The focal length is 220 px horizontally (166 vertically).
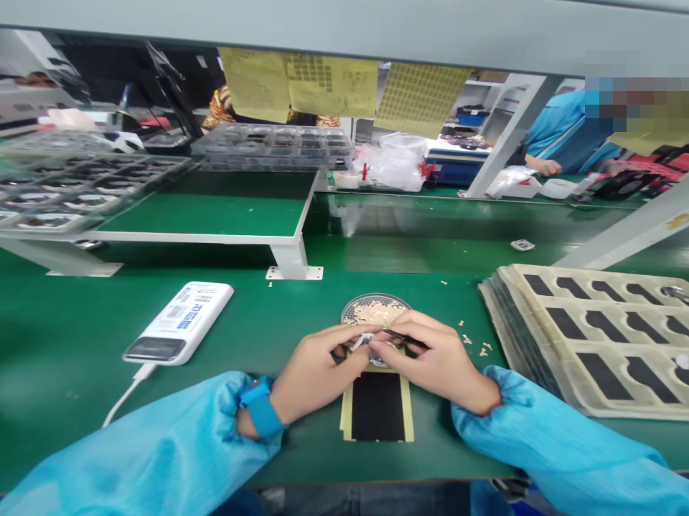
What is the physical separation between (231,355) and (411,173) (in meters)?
0.71

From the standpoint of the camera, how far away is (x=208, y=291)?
0.37m

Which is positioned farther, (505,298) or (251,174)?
(251,174)

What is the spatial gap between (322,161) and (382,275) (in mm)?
325

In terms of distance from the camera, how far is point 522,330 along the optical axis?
0.29 metres

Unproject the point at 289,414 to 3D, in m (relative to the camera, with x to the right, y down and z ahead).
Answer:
(-0.051, 0.197, 0.219)

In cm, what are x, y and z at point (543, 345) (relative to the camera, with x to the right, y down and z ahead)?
(24.0, 14.1, 25.0)

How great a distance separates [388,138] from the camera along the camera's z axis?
0.62 meters

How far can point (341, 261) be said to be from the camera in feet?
1.55

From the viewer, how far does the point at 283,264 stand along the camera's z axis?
0.37 m

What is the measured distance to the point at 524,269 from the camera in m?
0.32

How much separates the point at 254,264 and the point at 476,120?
3098mm

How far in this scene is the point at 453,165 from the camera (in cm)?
72.5

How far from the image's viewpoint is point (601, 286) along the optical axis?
0.32 metres

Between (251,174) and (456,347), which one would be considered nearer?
(456,347)

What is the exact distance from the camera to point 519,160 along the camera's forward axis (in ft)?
2.24

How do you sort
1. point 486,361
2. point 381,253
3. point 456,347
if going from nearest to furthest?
1. point 456,347
2. point 486,361
3. point 381,253

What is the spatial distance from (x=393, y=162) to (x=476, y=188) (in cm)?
28.4

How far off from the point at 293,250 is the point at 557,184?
937 millimetres

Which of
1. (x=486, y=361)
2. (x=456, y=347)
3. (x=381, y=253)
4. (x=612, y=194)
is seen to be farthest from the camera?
(x=612, y=194)

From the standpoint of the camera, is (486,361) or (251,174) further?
(251,174)

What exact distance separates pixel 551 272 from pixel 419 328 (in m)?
0.26

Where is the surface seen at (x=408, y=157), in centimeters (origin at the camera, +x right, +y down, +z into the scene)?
(19.7, -41.1, 66.6)
